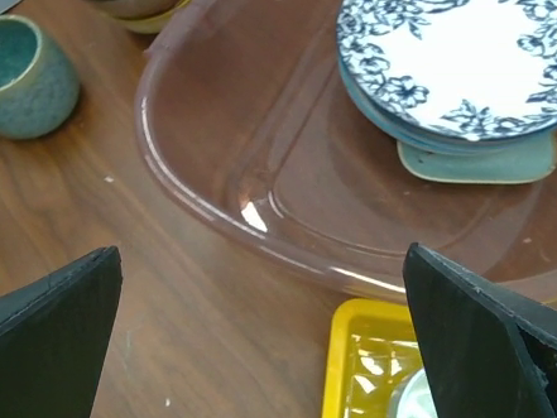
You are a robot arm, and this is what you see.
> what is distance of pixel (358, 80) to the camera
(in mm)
roughly 404 millimeters
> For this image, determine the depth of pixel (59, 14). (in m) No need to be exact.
roughly 0.57 meters
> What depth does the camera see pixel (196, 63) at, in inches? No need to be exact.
roughly 21 inches
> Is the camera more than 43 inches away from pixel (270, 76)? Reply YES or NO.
NO
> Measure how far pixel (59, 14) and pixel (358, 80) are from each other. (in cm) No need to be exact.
roughly 38 centimeters
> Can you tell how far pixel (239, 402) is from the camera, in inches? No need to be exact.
roughly 16 inches
